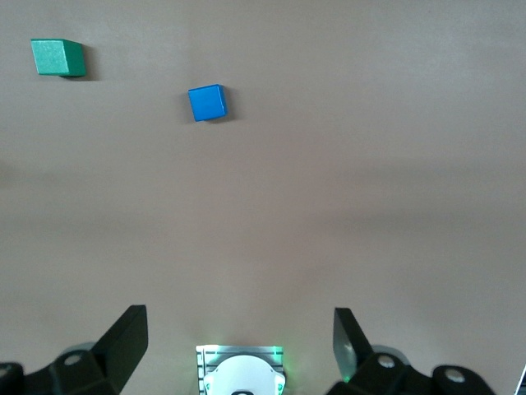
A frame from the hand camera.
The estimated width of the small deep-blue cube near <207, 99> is 5 cm.
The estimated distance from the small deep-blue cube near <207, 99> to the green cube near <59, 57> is 23 cm.
